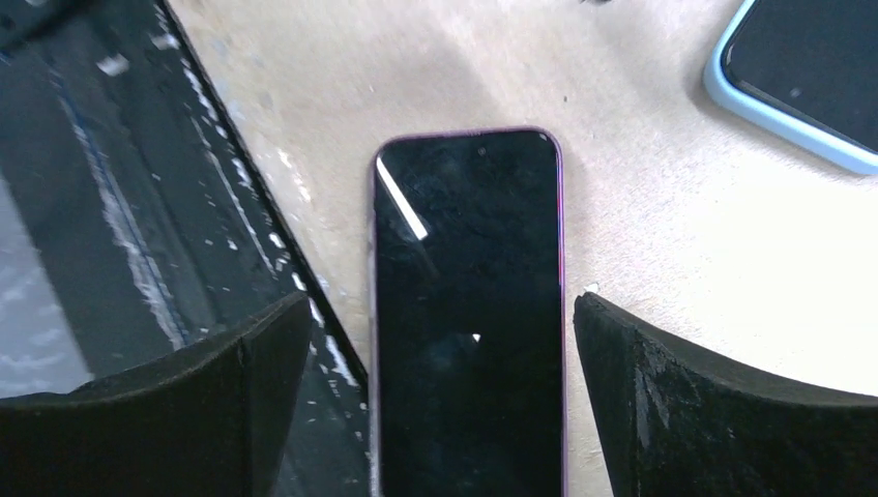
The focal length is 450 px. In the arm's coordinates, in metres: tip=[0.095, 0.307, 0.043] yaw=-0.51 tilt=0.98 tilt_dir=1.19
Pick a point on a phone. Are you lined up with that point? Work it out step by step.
Phone: pixel (467, 232)
Going straight down, the gripper lands at: (452, 300)
Gap right in the picture ≈ 0.006 m
Gap up in the picture ≈ 0.025 m
Picture right, in the arm's axes = (cos(yaw), sin(yaw)) = (cos(-0.51), sin(-0.51)) = (0.873, -0.488)
Picture up, in the arm's axes = (-sin(yaw), cos(yaw)) = (0.488, 0.873)
Move = gap right × picture right + gap up × picture up = 0.006 × (0.873, -0.488) + 0.025 × (0.488, 0.873) = (0.017, 0.019) m
Target = tip + move = (0.095, 0.307) + (0.017, 0.019) = (0.112, 0.326) m
Distance to move = √(0.017² + 0.019²) = 0.025 m
Lined up (within 0.02 m)? 0.025 ≥ 0.02, so no
